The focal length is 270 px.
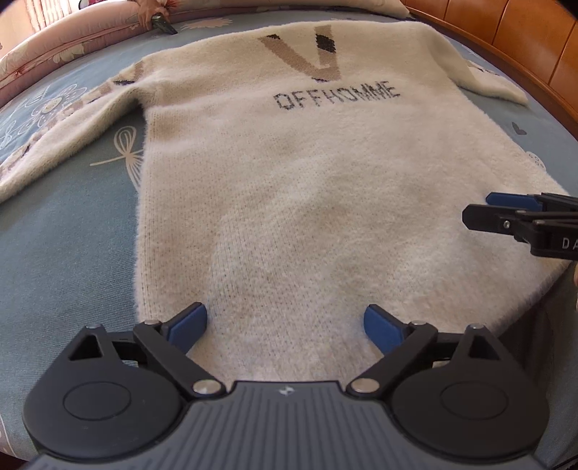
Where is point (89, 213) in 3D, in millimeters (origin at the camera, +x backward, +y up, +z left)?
(-191, 27, 175)

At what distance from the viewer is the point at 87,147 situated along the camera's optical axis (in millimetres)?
232

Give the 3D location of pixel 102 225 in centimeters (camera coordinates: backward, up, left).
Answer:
(-18.5, 1.6, 15.3)

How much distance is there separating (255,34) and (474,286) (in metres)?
0.395

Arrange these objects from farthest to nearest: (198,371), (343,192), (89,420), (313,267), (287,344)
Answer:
(343,192), (313,267), (287,344), (198,371), (89,420)

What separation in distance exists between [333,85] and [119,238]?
280mm

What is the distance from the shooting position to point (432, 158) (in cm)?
21.8

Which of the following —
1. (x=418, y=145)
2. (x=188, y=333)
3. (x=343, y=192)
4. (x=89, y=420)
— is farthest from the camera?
(x=418, y=145)

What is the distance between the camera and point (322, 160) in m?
0.207

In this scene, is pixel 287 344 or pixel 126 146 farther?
pixel 126 146

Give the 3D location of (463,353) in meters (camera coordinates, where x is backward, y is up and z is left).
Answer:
(-0.067, -0.034, -0.056)

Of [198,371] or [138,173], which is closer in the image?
[198,371]

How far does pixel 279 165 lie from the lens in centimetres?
20.4

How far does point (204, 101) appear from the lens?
10.11 inches

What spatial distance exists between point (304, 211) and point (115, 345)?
0.138 metres

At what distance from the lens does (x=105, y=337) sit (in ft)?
0.250

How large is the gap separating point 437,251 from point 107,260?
0.241 m

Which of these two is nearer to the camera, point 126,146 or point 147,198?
point 147,198

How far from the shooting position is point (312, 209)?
18.0 centimetres

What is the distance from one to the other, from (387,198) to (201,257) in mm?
138

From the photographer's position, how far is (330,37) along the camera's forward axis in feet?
0.976

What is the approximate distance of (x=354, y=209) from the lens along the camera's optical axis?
18.4 centimetres

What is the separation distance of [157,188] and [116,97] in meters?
0.158
